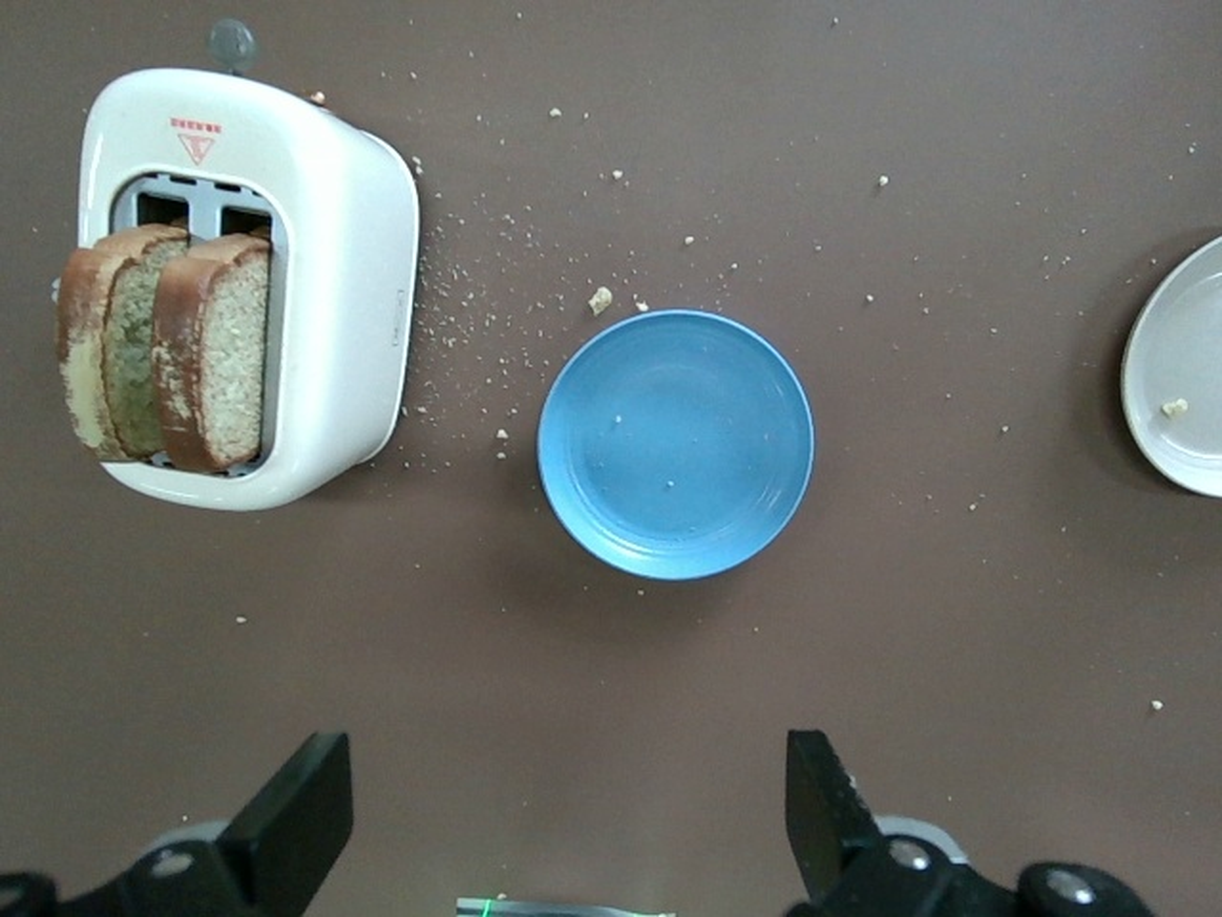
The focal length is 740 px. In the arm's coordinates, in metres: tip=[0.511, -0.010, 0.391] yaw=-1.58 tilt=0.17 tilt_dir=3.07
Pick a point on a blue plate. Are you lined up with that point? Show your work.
Blue plate: at (676, 428)
Spot straight below the gripper: (608, 413)
Offset right in the picture ~ 0.050 m
Offset up in the picture ~ -0.012 m
Picture right, in the arm's axes = (cos(yaw), sin(yaw)) = (cos(-1.58), sin(-1.58)) = (-0.009, -1.000)
Picture up, in the arm's axes = (-sin(yaw), cos(yaw)) = (1.000, -0.009)
Move = offset right * picture right + offset up * picture up = 0.050 * (-0.009, -1.000) + (-0.012) * (1.000, -0.009) = (-0.012, -0.050) m
Goal = tip + move = (0.511, -0.010) + (-0.012, -0.050) = (0.499, -0.060) m
Distance to move = sqrt((-0.012)**2 + (-0.050)**2) = 0.051 m
Lined up (within 0.02 m)? 0.051 >= 0.02, so no
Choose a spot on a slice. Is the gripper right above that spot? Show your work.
Slice: at (210, 314)
Spot straight below the gripper: (608, 413)
Offset right in the picture ~ -0.164 m
Offset up in the picture ~ 0.087 m
Picture right, in the arm's axes = (cos(yaw), sin(yaw)) = (cos(-1.58), sin(-1.58)) = (-0.009, -1.000)
Picture up, in the arm's axes = (-sin(yaw), cos(yaw)) = (1.000, -0.009)
Move = offset right * picture right + offset up * picture up = -0.164 * (-0.009, -1.000) + 0.087 * (1.000, -0.009) = (0.088, 0.163) m
Goal = tip + move = (0.511, -0.010) + (0.088, 0.163) = (0.599, 0.153) m
Distance to move = sqrt(0.088**2 + 0.163**2) = 0.185 m
Lined up (within 0.02 m)? 0.185 >= 0.02, so no
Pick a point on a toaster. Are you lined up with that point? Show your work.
Toaster: at (218, 153)
Spot straight below the gripper: (608, 413)
Offset right in the picture ~ -0.181 m
Offset up in the picture ~ 0.160 m
Picture right, in the arm's axes = (cos(yaw), sin(yaw)) = (cos(-1.58), sin(-1.58)) = (-0.009, -1.000)
Picture up, in the arm's axes = (-sin(yaw), cos(yaw)) = (1.000, -0.009)
Move = offset right * picture right + offset up * picture up = -0.181 * (-0.009, -1.000) + 0.160 * (1.000, -0.009) = (0.162, 0.180) m
Goal = tip + move = (0.511, -0.010) + (0.162, 0.180) = (0.673, 0.170) m
Distance to move = sqrt(0.162**2 + 0.180**2) = 0.242 m
Lined up (within 0.02 m)? 0.242 >= 0.02, so no
